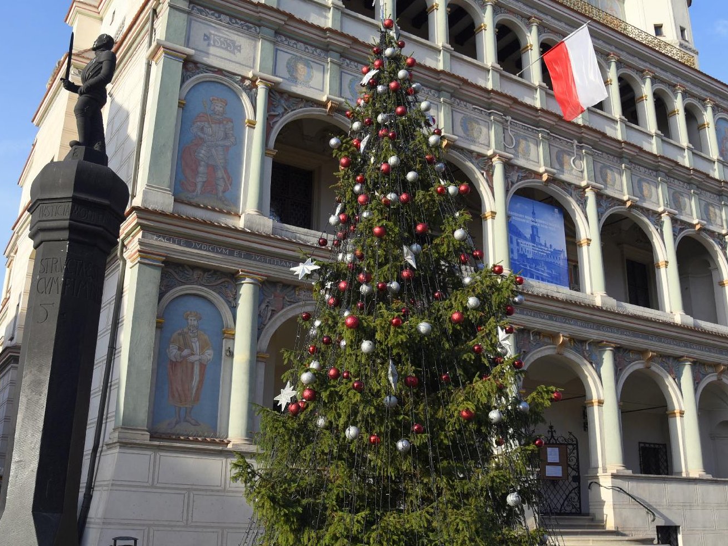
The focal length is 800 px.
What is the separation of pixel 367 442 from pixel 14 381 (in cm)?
1517

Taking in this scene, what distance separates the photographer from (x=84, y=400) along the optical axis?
832cm

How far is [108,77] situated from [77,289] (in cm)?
303

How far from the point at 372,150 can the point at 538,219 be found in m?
10.4

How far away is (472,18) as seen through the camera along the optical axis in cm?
2046

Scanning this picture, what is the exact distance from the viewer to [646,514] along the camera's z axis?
17674mm

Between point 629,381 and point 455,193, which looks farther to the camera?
point 629,381

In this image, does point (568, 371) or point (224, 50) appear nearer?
point (224, 50)

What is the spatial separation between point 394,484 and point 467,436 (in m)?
0.90

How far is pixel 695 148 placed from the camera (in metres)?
24.0

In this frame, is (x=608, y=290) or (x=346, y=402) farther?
(x=608, y=290)

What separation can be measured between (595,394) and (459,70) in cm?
824

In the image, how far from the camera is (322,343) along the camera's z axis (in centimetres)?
864

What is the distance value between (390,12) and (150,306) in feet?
29.9

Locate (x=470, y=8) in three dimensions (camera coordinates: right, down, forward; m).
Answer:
(2.70, -6.70, 20.04)

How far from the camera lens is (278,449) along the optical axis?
332 inches

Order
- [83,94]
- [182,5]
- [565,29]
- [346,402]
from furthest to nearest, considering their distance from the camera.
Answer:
[565,29], [182,5], [83,94], [346,402]

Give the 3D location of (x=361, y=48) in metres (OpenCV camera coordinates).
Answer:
(-0.05, -4.80, 17.01)

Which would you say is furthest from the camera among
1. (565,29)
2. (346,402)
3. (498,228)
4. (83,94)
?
(565,29)

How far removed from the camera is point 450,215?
9342 millimetres

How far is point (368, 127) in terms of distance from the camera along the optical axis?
32.1 feet

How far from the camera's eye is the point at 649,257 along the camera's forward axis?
945 inches

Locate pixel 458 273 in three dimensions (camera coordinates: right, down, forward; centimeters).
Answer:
(113, 1, 939)
